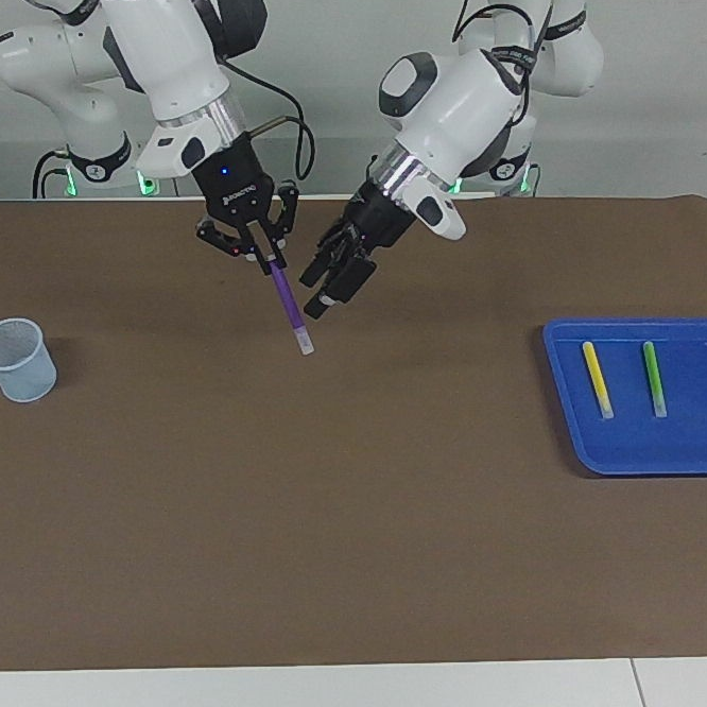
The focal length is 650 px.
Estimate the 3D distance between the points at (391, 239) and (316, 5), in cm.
108.0
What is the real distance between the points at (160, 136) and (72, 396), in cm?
48.0
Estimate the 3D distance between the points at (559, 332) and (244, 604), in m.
0.64
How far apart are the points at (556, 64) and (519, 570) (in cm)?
81.8
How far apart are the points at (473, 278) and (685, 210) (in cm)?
46.4
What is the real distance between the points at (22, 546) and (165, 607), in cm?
21.0
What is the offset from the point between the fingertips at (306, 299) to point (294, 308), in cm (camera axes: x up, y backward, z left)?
-1.1, 0.4, 1.5
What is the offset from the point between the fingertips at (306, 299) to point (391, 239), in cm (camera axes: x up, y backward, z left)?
6.8, 6.5, -9.9
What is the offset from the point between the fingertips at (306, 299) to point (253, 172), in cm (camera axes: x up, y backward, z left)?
13.7, 10.0, 5.9
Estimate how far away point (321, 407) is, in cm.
99.0
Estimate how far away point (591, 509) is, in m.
0.90
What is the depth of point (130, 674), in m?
0.77
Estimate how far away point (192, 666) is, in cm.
78.0
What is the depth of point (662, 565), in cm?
85.8
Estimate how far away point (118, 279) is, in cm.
112.6
